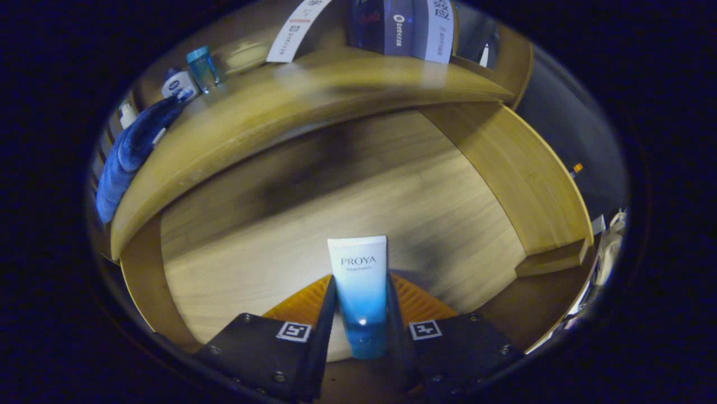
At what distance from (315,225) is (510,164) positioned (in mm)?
216

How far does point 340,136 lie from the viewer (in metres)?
0.22

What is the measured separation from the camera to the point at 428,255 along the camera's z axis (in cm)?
16.8

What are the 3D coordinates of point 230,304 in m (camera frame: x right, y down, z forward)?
(-0.163, 0.134, 0.153)

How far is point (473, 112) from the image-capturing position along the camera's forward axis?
0.15 meters

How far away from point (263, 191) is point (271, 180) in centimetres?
1.8

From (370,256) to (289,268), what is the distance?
0.10 meters

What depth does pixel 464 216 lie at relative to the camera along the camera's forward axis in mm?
180

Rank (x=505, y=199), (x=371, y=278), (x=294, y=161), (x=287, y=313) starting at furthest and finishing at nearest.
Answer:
(x=294, y=161) > (x=505, y=199) > (x=371, y=278) > (x=287, y=313)

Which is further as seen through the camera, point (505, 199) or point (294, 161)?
point (294, 161)

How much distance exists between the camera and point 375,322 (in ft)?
0.40

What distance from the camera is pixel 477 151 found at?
17.8 centimetres

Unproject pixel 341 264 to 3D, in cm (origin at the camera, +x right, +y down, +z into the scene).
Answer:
(-1.5, 4.5, 12.7)

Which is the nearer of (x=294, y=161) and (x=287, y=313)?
(x=287, y=313)

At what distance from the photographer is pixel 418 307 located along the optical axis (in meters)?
0.09

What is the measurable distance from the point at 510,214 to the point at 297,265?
0.25 metres

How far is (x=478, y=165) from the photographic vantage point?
18.9 cm
